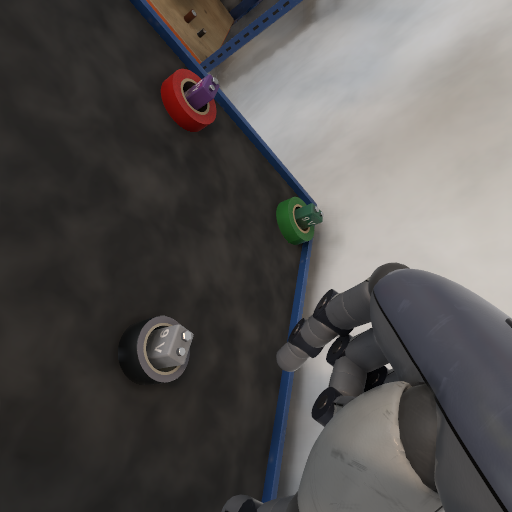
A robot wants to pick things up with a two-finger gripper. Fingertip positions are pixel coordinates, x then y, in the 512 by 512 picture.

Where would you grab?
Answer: [[149, 303], [163, 399]]

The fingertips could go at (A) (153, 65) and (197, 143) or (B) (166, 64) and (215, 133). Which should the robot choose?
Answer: B

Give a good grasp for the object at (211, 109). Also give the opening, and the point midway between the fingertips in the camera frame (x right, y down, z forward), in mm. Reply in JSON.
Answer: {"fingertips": [[169, 61], [216, 131]], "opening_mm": 83, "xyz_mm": [-66, -168, 432]}

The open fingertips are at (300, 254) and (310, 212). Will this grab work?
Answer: Yes

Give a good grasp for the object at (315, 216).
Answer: [[294, 192], [302, 246]]

